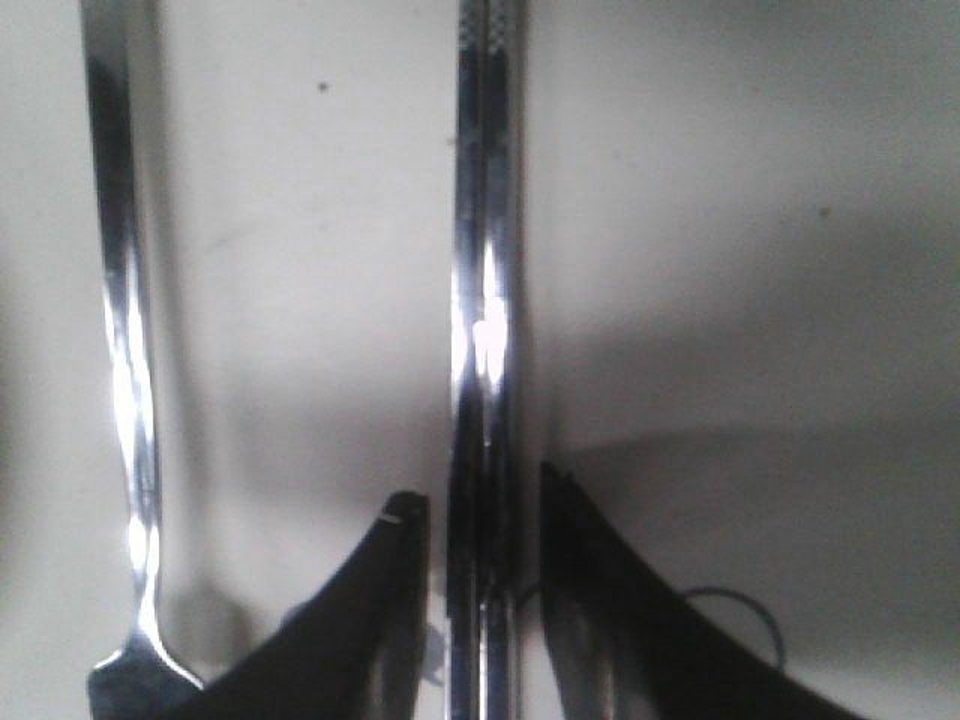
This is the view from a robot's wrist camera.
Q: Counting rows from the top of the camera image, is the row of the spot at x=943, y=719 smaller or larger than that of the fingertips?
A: Larger
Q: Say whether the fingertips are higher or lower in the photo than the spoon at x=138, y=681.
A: Higher
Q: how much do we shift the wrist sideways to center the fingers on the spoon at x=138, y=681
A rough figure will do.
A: Left: 0.06 metres
